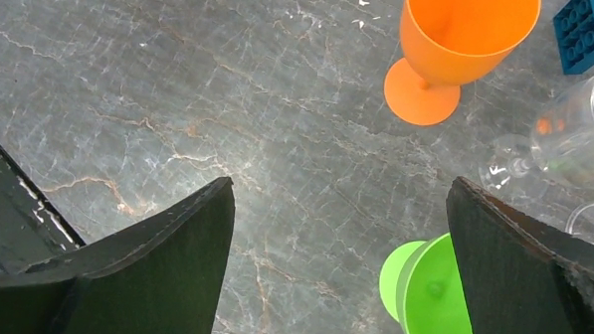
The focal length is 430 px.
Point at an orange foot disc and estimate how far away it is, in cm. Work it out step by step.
Location: (422, 105)
Edge pixels: (385, 79), (451, 114)
Span in pixels = sqrt((451 - 385)^2 + (114 - 79)^2) = 75 px
Actual span ≈ 7.2 cm
Distance from the camera = focal length * actual span / span in pixels = 430 * 7.2 / 75 = 41.3 cm
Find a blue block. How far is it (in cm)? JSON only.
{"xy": [585, 18], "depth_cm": 40.3}
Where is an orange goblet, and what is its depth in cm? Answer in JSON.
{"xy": [472, 6], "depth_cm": 32.1}
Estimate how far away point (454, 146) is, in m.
0.409
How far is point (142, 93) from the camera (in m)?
0.418
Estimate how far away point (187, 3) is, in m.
0.443
